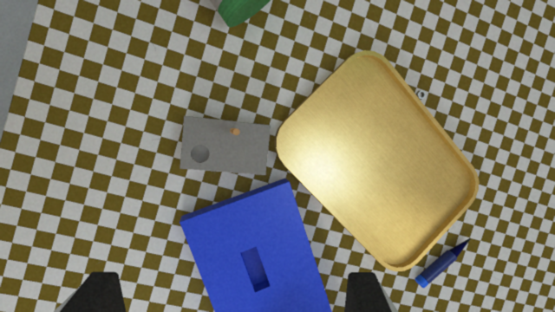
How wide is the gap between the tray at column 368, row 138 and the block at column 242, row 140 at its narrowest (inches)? 0.4
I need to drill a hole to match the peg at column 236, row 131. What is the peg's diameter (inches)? 0.2
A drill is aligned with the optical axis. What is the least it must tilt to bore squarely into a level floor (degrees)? 12
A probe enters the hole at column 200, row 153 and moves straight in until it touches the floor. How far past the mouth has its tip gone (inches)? 0.2
